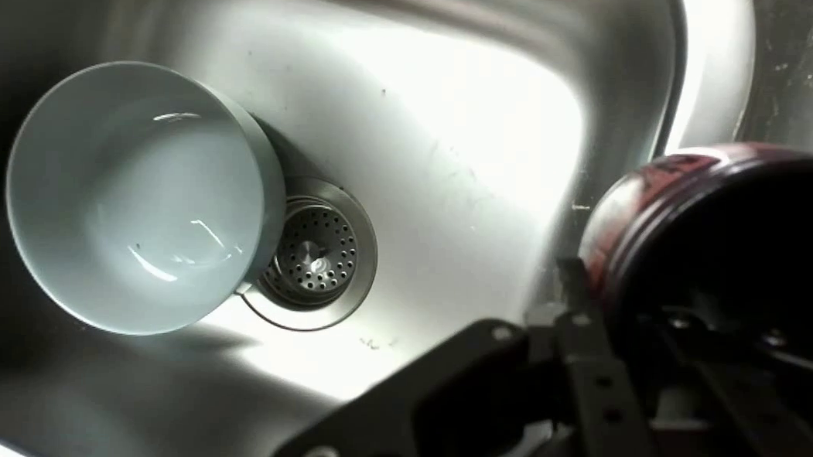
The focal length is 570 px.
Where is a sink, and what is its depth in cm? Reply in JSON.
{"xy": [441, 221], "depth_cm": 41.3}
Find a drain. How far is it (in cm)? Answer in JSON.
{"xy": [317, 254], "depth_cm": 43.0}
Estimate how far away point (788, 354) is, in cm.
11.7
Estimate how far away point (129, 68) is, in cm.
37.1
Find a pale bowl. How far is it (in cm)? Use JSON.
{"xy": [139, 196], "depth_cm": 43.4}
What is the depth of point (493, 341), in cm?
11.7
